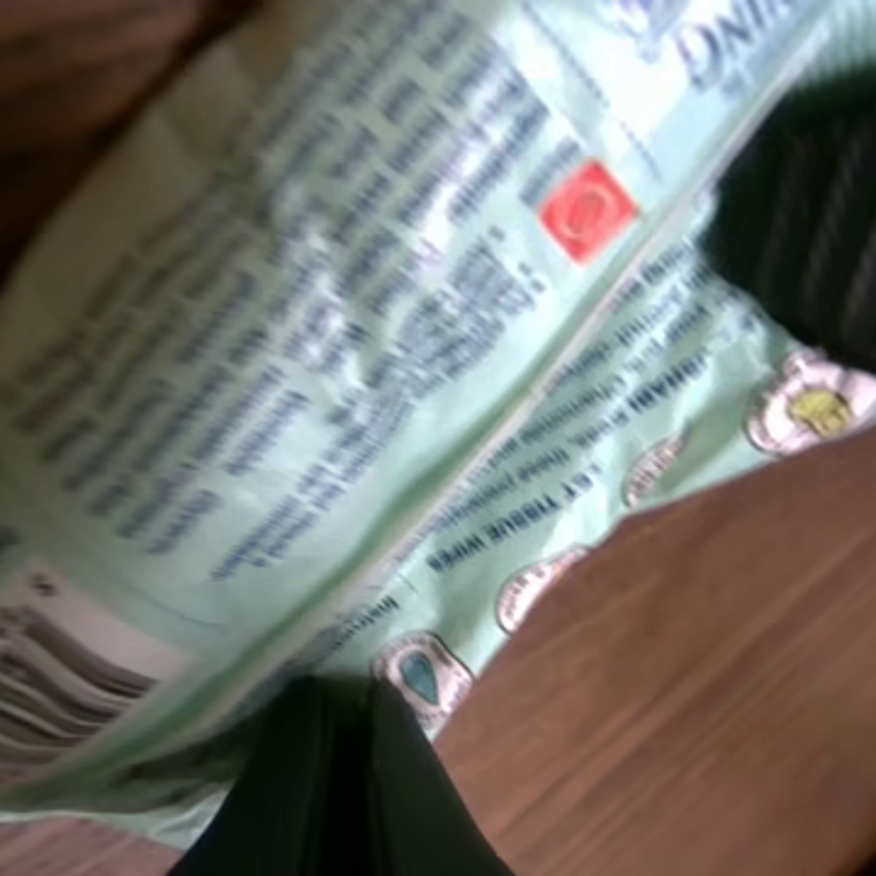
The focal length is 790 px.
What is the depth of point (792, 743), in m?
0.218
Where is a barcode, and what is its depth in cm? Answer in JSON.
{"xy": [25, 694], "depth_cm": 7.0}
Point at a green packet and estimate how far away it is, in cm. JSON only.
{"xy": [358, 351], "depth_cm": 6.3}
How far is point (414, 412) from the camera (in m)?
0.066
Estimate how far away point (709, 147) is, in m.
0.062
